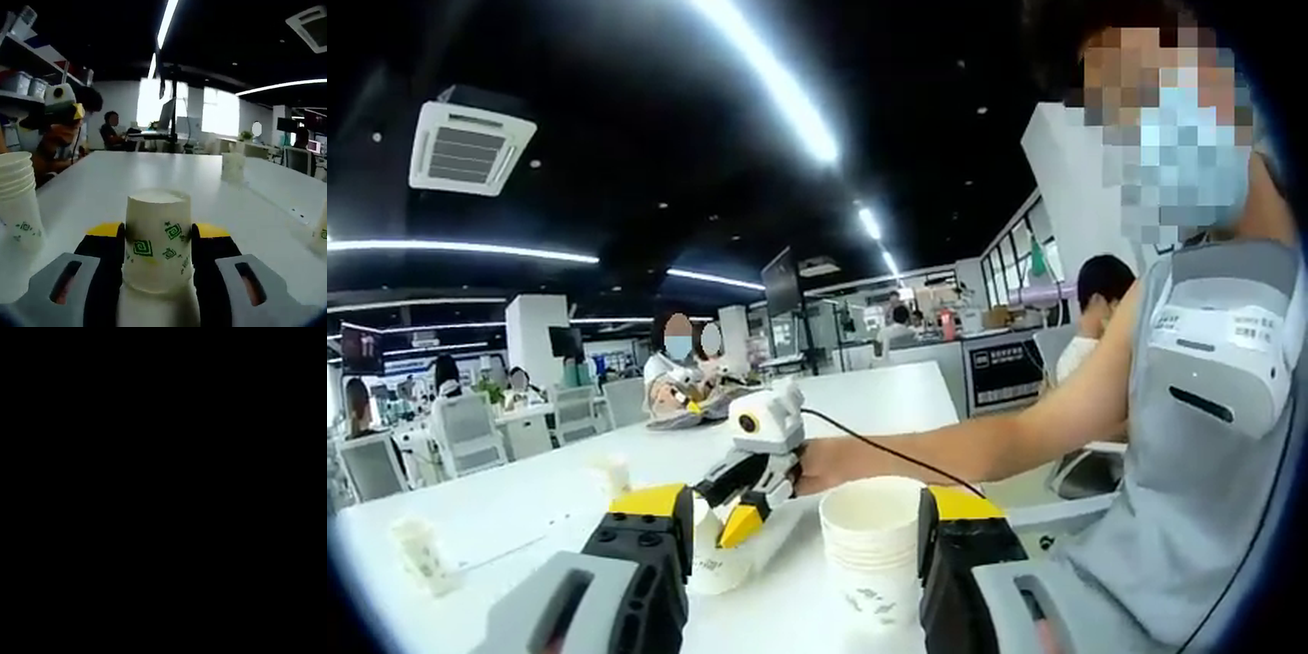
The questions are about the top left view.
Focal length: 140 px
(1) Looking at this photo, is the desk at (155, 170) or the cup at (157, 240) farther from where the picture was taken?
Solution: The desk, I'd say.
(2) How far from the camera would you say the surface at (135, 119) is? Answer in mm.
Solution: It's 4585 millimeters away.
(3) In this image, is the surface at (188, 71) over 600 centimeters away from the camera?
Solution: nope
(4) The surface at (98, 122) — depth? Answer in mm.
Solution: That's 4428 millimeters.
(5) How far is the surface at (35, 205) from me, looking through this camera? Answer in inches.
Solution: That's 4.1 inches.
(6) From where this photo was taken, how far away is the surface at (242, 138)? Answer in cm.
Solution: Depth: 383.6 centimeters.
